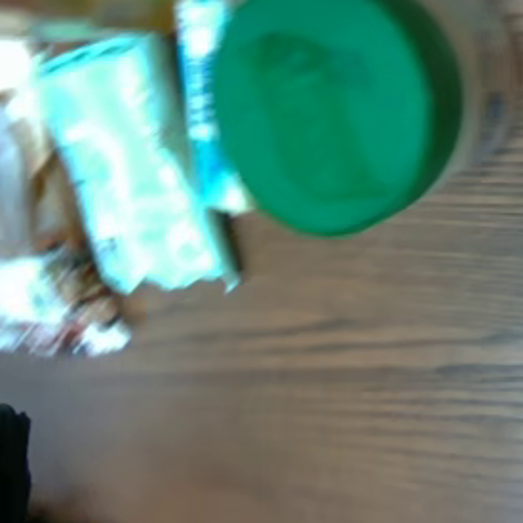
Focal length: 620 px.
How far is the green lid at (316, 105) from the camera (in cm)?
16.4
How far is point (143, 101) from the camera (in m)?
0.26
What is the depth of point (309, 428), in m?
0.31
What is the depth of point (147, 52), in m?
0.26
